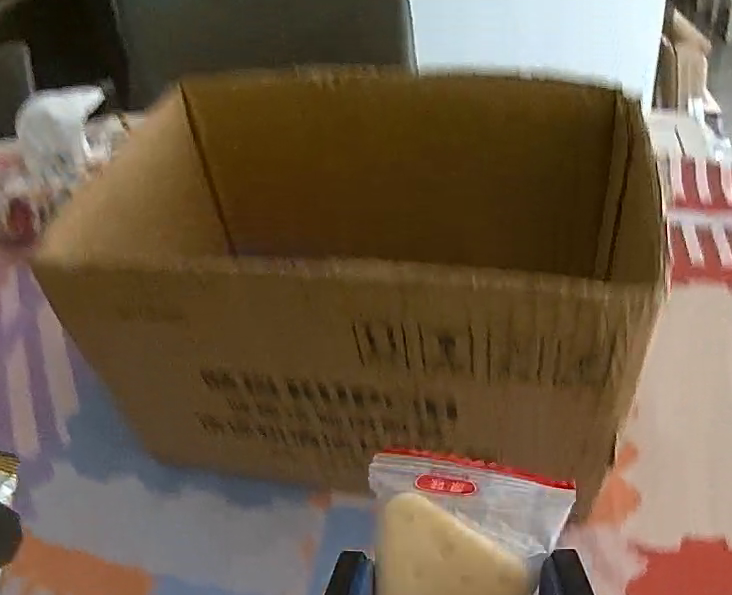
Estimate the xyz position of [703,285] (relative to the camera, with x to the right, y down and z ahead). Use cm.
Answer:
(22.3, -1.4, 36.9)

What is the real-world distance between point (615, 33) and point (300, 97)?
1184 millimetres

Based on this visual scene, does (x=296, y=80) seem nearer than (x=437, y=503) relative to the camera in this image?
No

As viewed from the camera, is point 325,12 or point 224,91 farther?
point 325,12

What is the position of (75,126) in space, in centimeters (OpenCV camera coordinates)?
(-25.6, -15.7, 48.6)

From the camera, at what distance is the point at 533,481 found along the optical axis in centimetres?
12.3

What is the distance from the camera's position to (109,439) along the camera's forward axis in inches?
13.38

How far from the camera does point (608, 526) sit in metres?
0.257

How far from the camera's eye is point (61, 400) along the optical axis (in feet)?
1.215

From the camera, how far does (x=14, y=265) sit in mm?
507

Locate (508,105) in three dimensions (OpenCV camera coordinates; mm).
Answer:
(65, -93, 280)

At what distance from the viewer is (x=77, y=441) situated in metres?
0.343

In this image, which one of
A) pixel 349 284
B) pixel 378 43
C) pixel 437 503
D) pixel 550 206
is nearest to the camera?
pixel 437 503

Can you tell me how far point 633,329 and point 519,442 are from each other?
2.88 inches

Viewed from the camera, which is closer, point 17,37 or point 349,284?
point 349,284

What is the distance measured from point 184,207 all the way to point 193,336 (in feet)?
0.447

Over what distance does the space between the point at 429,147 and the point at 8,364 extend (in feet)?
1.107

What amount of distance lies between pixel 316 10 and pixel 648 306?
2.068 feet

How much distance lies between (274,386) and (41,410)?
22.9cm

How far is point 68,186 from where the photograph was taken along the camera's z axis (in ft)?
1.549

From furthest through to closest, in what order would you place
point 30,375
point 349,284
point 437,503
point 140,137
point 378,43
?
1. point 378,43
2. point 30,375
3. point 140,137
4. point 349,284
5. point 437,503

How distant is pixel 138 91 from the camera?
29.02 inches

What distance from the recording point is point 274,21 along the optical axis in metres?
0.686
